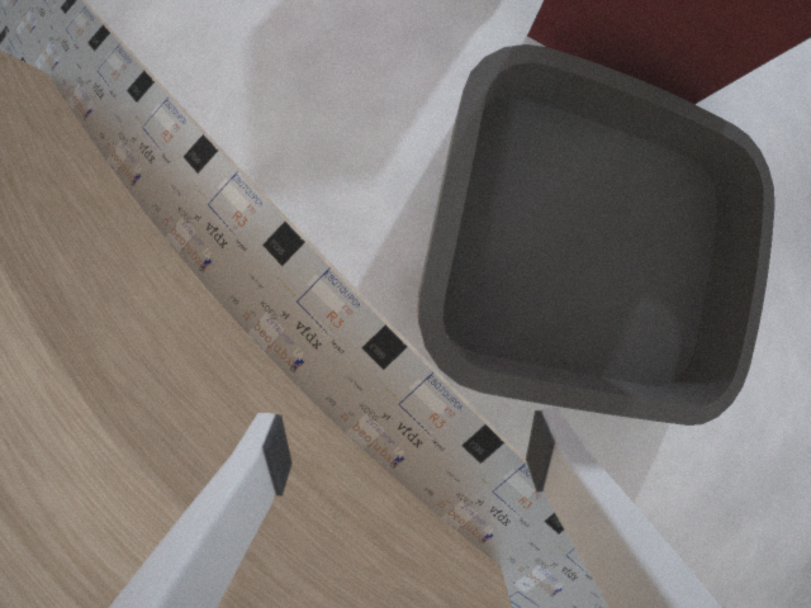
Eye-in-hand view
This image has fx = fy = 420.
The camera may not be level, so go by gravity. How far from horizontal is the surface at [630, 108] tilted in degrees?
90°
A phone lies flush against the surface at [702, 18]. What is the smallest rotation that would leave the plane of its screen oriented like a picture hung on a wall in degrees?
0°
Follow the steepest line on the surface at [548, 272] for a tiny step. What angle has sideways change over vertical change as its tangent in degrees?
90°
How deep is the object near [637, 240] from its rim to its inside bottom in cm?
3.5 centimeters
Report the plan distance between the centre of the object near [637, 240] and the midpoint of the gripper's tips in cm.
10.1 centimeters
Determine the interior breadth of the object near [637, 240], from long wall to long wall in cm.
11.3 centimeters
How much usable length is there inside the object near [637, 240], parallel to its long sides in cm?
13.0 centimeters
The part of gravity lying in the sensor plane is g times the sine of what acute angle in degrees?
4°
